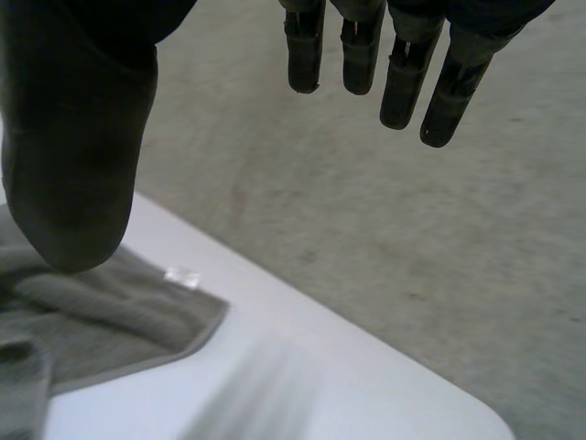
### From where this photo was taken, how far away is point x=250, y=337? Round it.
That's 51 centimetres.

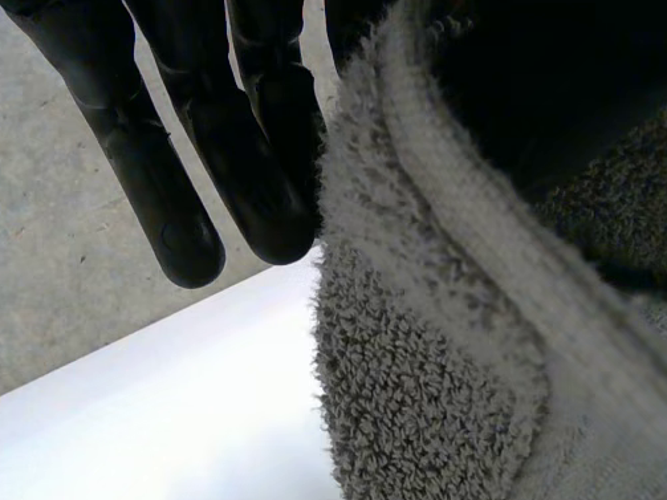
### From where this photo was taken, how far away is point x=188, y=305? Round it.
That's 62 centimetres.

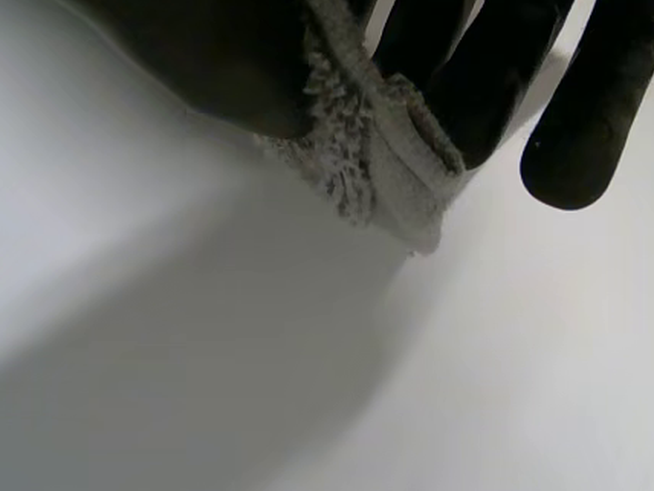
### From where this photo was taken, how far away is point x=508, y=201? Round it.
That's 30 centimetres.

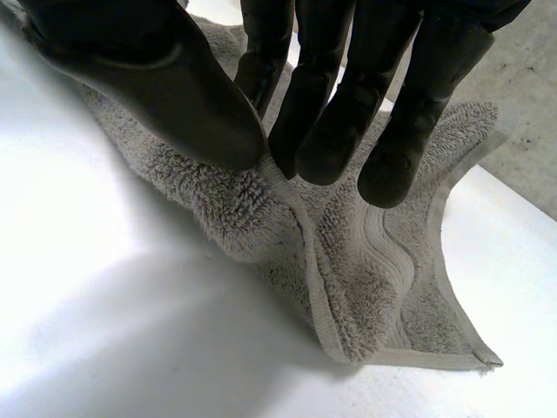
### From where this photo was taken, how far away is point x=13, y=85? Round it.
That's 21 centimetres.

